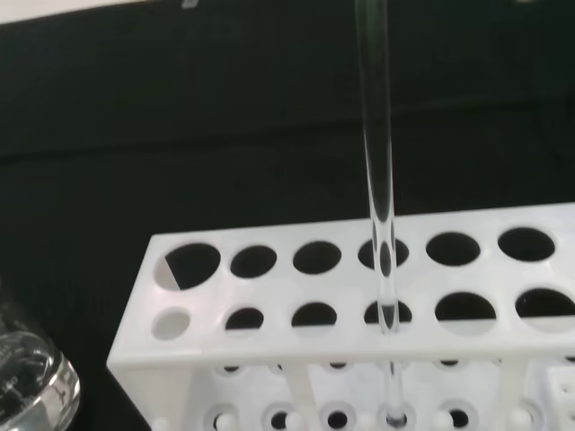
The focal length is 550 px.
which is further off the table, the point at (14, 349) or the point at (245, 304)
point at (245, 304)
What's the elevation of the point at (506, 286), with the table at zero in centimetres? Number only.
8.7
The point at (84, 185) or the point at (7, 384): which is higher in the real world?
point at (7, 384)
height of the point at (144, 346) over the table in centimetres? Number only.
8.7
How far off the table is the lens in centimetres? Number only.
26.2
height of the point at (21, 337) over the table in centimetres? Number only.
5.9
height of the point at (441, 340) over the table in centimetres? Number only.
8.7
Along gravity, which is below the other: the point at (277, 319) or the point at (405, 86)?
point at (405, 86)
